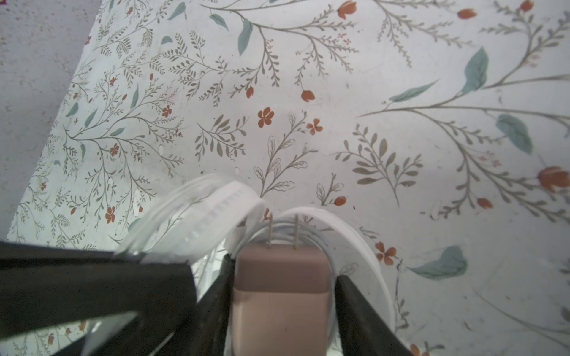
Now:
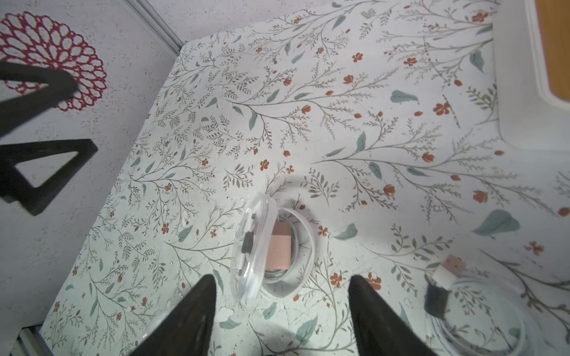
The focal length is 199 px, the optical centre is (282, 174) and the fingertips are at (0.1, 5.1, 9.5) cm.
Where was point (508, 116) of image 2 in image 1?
out of view
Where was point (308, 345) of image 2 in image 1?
out of view
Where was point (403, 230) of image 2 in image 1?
out of view
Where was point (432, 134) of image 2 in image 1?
out of view
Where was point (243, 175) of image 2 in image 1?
[228, 134]
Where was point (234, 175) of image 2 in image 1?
[212, 134]
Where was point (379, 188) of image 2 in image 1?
[525, 174]
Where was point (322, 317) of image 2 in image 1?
out of view
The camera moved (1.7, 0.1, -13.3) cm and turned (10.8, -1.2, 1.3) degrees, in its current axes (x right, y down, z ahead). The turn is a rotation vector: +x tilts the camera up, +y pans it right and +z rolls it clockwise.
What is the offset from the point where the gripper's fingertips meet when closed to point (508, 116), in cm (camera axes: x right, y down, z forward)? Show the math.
Match in image 1: out of view, so can't triangulate
Depth ≈ 19.3 cm
Right of the camera ≈ 22.0 cm
Down from the camera ≈ -5.3 cm
From the fingertips = (right, down, depth) - fingertips = (22.0, -5.3, 19.3) - (0.1, 5.1, 9.5) = (21.9, -10.4, 9.8) cm
Between the fingers? no
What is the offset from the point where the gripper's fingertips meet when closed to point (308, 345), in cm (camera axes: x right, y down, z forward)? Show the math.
Match in image 1: out of view, so can't triangulate
Depth ≈ 20.7 cm
Right of the camera ≈ 2.7 cm
Down from the camera ≈ 16.6 cm
From the fingertips = (right, down, depth) - fingertips = (2.7, 16.6, 20.7) - (0.1, 5.1, 9.5) = (2.6, 11.5, 11.2) cm
Between the fingers? no
